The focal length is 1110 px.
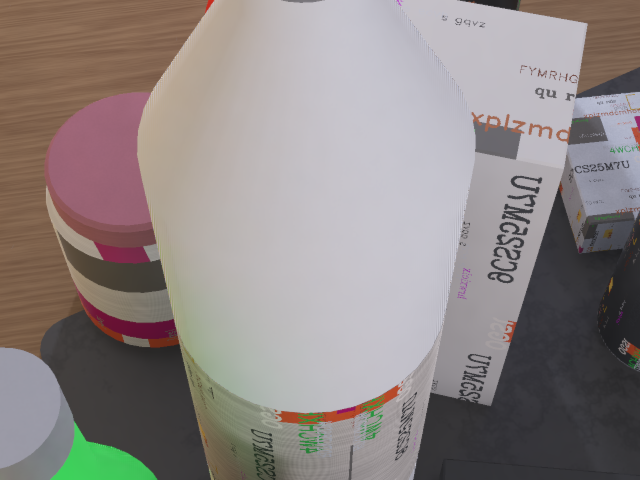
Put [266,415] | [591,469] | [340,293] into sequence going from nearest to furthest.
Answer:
[340,293] → [266,415] → [591,469]

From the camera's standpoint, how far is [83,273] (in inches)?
18.47

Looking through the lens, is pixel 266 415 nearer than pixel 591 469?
Yes

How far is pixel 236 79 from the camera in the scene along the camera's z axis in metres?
0.246

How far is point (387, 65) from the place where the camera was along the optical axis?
24.8 cm

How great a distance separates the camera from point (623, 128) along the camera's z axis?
0.552 m

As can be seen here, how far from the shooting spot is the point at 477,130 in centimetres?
35.6

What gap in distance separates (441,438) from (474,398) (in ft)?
0.077

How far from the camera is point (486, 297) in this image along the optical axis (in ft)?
1.388

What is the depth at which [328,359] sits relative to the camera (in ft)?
0.990

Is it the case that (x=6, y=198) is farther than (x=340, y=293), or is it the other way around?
(x=6, y=198)

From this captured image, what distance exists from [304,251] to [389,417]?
0.110 meters

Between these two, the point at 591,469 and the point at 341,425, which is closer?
the point at 341,425

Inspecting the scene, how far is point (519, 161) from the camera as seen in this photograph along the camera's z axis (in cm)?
35.1

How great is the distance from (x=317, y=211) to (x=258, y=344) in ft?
0.185

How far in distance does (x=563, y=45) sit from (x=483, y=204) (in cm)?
6.0

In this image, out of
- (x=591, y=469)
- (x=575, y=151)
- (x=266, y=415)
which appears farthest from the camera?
(x=575, y=151)

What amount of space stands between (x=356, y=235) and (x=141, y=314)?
24.0 centimetres

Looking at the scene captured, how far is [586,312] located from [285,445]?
0.731ft

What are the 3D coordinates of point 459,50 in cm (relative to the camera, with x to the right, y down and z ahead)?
(4.7, -6.4, 37.5)

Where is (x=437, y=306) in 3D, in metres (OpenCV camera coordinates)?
(0.034, 0.019, 0.318)

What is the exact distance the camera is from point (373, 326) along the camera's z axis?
29.3 centimetres

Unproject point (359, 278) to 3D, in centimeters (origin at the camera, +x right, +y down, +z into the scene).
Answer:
(1.0, 0.9, 26.9)
